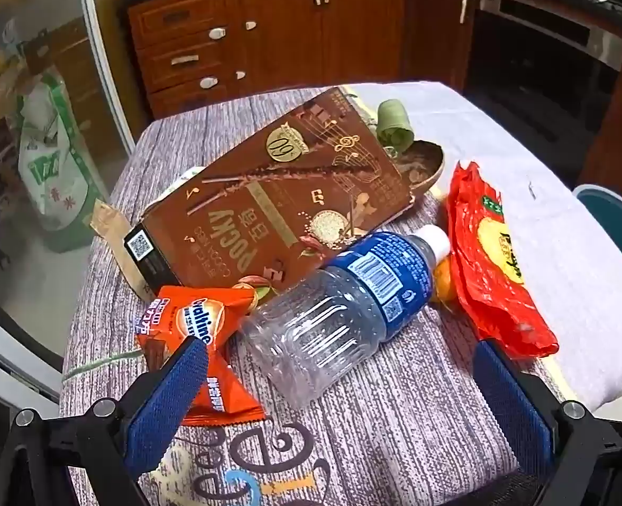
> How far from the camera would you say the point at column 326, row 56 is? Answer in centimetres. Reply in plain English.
The z-distance from the camera to the point at column 326, row 56 is 131.8 cm.
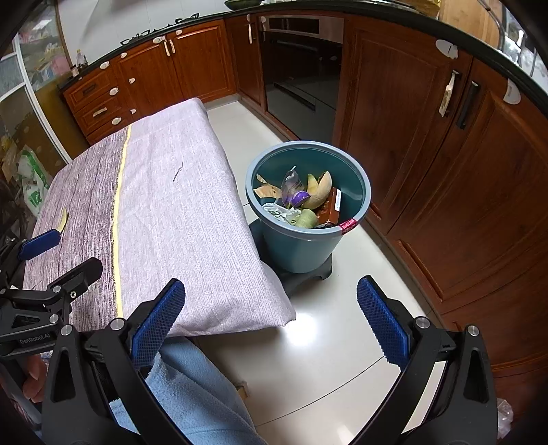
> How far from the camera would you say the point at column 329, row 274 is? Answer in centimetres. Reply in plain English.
The z-distance from the camera to the point at column 329, row 274 is 69.7 cm.
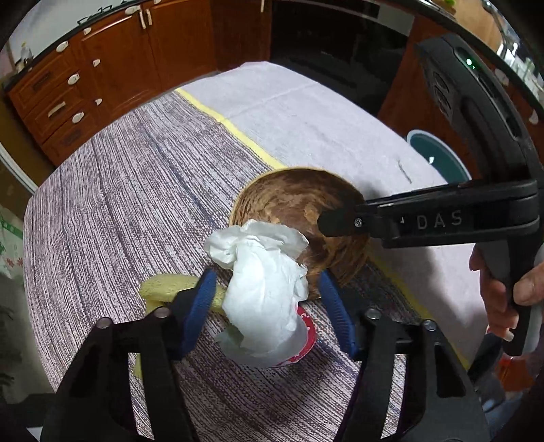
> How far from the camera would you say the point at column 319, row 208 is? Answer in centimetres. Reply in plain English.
The z-distance from the camera to the point at column 319, row 208 is 16.8 cm.
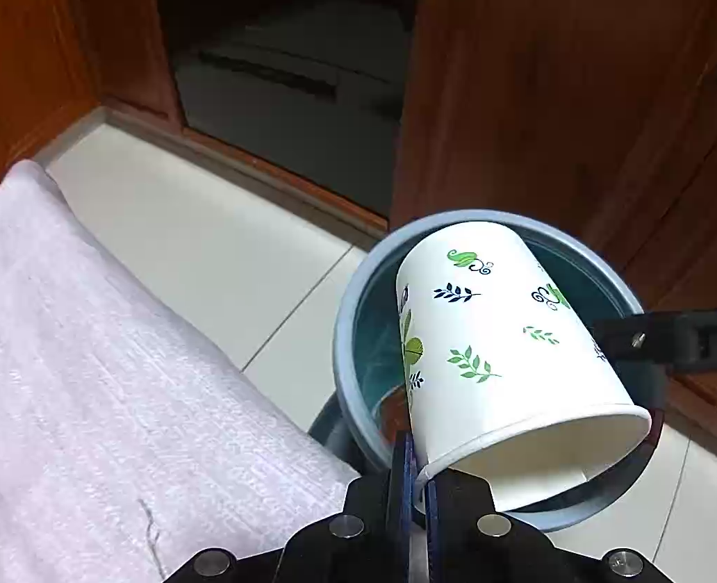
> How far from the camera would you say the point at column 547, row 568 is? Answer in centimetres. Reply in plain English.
The z-distance from the camera to the point at column 547, row 568 is 5.4 cm.
